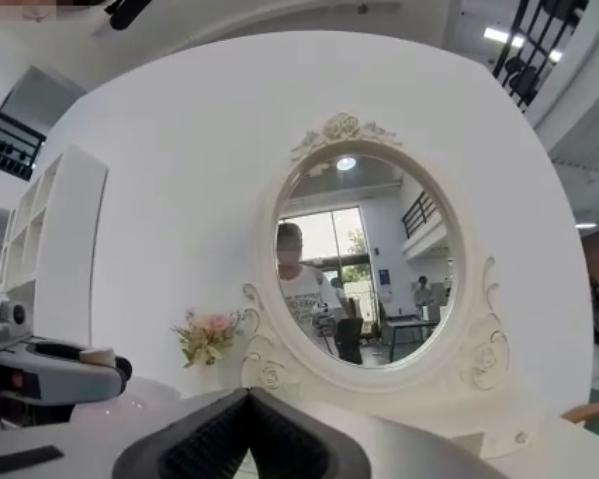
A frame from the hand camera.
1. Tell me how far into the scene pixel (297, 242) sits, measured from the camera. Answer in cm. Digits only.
56
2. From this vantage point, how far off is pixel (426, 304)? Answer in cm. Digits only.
49
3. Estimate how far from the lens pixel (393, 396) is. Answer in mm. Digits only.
383
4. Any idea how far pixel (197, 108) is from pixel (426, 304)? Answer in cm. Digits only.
108
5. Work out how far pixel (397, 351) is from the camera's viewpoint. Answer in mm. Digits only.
450
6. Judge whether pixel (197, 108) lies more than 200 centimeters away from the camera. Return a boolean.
false
